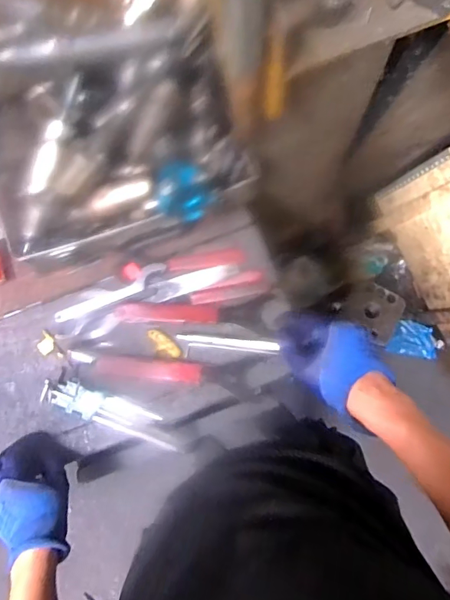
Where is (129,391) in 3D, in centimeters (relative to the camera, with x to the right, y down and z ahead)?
(-14.0, 13.4, 66.5)

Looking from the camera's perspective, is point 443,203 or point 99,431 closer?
point 99,431

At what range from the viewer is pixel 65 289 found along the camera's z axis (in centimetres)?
68.8

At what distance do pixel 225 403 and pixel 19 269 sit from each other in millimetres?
387

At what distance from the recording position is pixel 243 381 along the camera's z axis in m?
0.664

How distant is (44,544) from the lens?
53.7cm

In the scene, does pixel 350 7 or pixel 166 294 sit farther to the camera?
pixel 166 294

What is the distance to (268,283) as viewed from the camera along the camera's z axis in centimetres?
68.0

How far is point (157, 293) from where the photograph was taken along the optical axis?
0.671 meters

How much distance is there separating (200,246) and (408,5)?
1.328 feet

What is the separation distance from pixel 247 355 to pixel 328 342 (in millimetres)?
214

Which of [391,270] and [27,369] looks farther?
[391,270]

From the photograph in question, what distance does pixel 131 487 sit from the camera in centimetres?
67.1

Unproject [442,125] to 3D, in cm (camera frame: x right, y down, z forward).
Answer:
(50.9, -40.9, 99.6)

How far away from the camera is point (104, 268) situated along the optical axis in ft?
2.221

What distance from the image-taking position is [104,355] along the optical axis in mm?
670

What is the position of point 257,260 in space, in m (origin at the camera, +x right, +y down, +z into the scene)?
(0.050, -0.061, 0.680)

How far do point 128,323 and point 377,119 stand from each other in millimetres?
583

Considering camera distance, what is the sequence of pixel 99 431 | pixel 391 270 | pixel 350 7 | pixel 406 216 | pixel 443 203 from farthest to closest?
pixel 391 270 > pixel 406 216 > pixel 443 203 > pixel 99 431 > pixel 350 7

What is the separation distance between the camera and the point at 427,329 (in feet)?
4.517

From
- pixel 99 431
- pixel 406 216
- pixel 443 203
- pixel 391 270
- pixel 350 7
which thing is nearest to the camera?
pixel 350 7

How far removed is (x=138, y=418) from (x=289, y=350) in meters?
0.274
